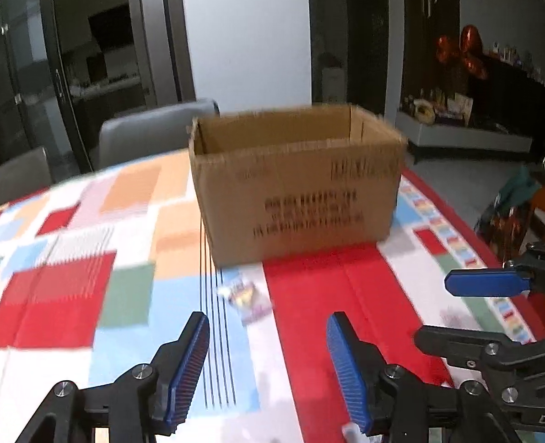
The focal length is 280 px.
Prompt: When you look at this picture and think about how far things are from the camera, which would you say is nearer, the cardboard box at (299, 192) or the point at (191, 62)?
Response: The cardboard box at (299, 192) is nearer the lens.

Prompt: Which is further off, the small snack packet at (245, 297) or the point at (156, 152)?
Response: The point at (156, 152) lies farther out.

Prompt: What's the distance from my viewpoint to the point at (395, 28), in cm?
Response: It's about 195.5 cm away.

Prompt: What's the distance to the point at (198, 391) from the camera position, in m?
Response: Maybe 0.221 m.

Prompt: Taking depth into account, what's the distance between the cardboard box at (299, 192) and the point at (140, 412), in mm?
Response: About 257 mm apart.

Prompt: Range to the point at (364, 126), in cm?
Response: It's about 37.1 cm away.

